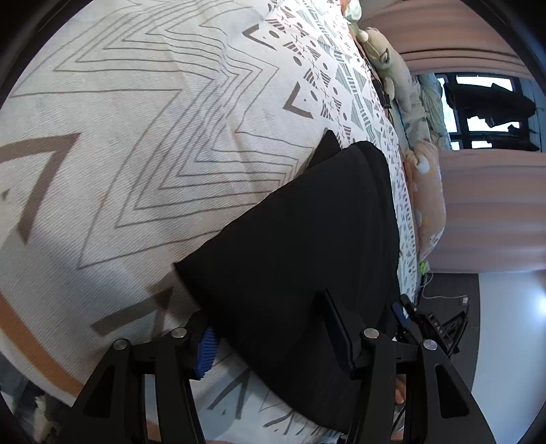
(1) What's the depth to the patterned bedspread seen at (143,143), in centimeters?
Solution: ~7.2 cm
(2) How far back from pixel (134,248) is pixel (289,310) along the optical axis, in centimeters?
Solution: ~4.7 cm
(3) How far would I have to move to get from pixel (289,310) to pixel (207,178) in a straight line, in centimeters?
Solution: ~8.7 cm
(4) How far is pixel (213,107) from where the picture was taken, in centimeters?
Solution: ~9.8 cm
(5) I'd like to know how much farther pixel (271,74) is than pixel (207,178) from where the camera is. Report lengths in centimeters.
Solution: ~3.4 cm
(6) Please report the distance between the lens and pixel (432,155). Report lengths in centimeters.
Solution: ~86.3 cm
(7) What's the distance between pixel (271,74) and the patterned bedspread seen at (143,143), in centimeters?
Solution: ~12.4 cm
